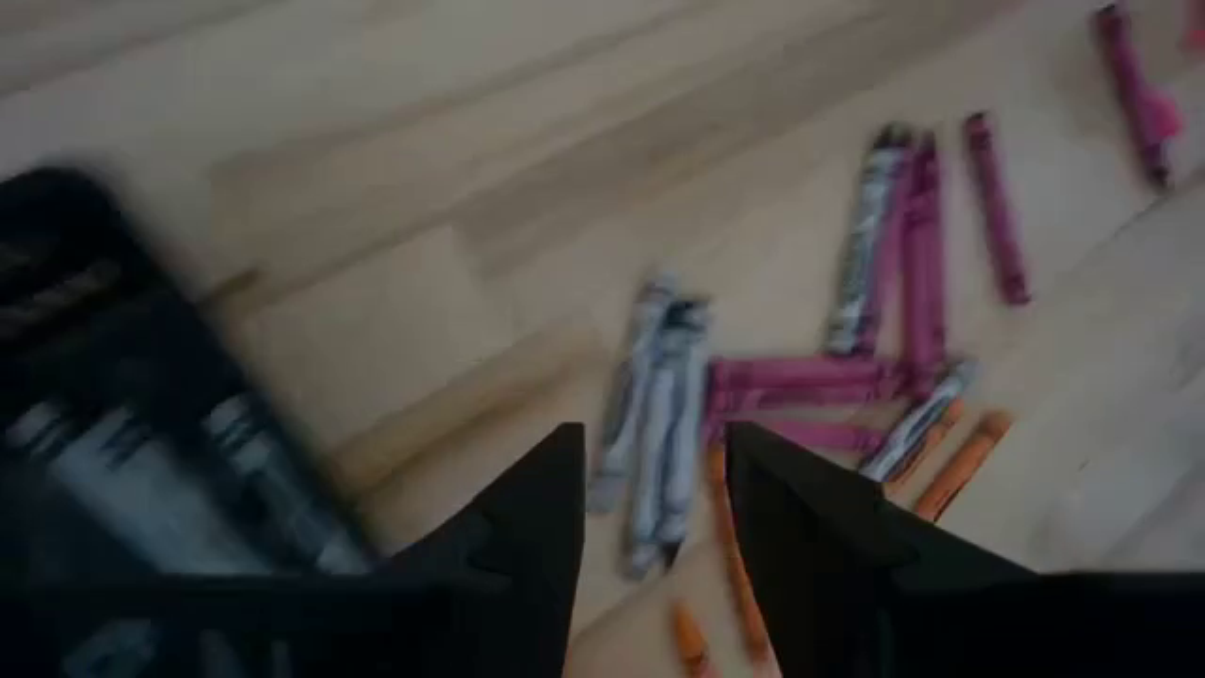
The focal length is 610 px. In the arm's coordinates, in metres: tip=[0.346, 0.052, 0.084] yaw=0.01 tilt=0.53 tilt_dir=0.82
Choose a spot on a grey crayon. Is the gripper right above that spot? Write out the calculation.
Grey crayon: at (622, 424)
Where the gripper would land: (536, 413)
Offset right in the image ≈ 0.027 m
Offset up in the image ≈ -0.004 m
Image right, in the arm's axes = (cos(yaw), sin(yaw)) = (cos(0.01), sin(0.01)) = (1.000, 0.010)
Image up, in the arm's axes = (-sin(yaw), cos(yaw)) = (-0.010, 1.000)
Move = offset right × image right + offset up × image up = 0.027 × (1.000, 0.010) + (-0.004) × (-0.010, 1.000) = (0.027, -0.004) m
New position = tip + move = (0.346, 0.052) + (0.027, -0.004) = (0.373, 0.048) m
Length of the move = √(0.027² + (-0.004)²) = 0.027 m
Lined up (within 0.02 m)? 0.027 ≥ 0.02, so no
